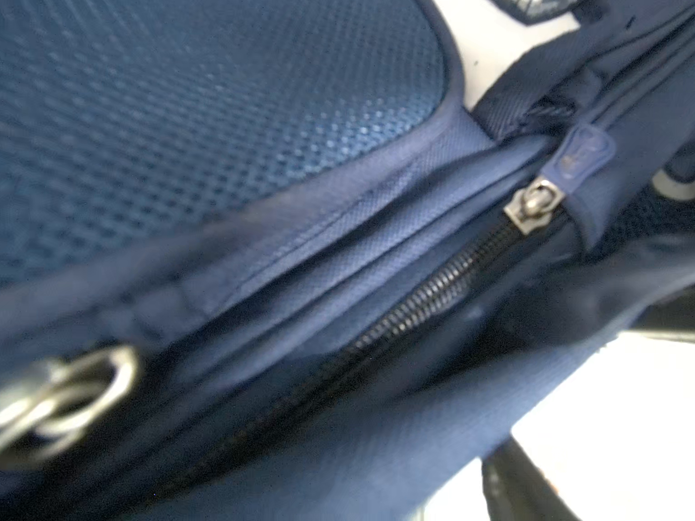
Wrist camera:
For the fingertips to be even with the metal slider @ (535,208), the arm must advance 1.0 centimeters.
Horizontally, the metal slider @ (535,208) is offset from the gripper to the right.
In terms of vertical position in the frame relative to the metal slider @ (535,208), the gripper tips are further down.
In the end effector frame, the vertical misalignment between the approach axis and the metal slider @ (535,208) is 6.2 centimeters up.
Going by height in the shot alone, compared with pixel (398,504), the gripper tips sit higher.
